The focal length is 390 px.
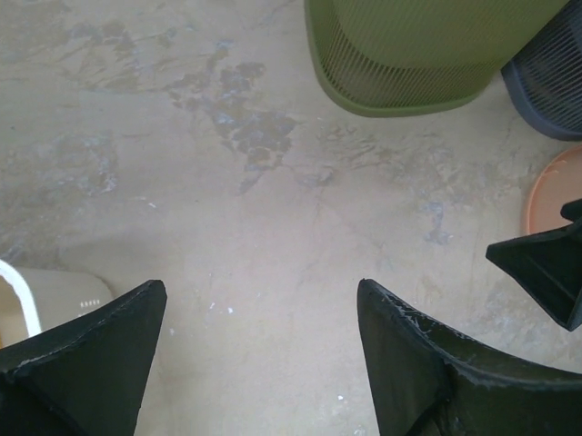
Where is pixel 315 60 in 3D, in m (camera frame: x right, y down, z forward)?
(0.030, -0.201, 0.502)

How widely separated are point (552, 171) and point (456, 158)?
12.3 centimetres

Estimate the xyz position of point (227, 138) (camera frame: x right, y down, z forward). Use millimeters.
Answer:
(-80, -99, 490)

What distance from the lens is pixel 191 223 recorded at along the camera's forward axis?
471 mm

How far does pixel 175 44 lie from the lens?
0.502m

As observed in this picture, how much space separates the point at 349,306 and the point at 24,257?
1.279 ft

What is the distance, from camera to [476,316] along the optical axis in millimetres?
484

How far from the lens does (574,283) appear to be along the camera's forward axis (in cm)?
24.1

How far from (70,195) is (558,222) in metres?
0.607

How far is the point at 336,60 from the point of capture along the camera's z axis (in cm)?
44.9

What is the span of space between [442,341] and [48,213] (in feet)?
1.620

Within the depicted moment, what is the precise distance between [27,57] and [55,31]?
48mm

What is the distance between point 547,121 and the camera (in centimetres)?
50.8

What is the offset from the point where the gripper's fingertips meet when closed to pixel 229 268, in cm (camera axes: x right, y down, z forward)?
(-6.3, 3.5, 32.0)

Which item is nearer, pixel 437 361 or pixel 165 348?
pixel 437 361

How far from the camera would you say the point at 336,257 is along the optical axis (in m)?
0.480

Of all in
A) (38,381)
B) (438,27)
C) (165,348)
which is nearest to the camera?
(38,381)

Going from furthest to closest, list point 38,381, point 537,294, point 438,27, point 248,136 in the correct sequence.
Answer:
1. point 248,136
2. point 438,27
3. point 537,294
4. point 38,381

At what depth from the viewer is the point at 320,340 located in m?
0.465

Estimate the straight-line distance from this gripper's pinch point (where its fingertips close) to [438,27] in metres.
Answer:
0.312

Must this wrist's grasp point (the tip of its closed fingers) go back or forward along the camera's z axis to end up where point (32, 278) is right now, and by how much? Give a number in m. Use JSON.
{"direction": "forward", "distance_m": 0.134}

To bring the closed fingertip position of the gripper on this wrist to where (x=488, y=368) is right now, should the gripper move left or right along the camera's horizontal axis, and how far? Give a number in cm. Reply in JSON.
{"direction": "right", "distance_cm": 4.6}

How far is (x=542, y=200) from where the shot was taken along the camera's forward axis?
502mm

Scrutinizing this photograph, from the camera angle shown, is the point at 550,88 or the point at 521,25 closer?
the point at 521,25

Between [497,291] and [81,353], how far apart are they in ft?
1.681

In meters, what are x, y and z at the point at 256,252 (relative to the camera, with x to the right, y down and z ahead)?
(-0.042, 0.041, 0.473)

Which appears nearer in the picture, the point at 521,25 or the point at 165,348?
the point at 521,25
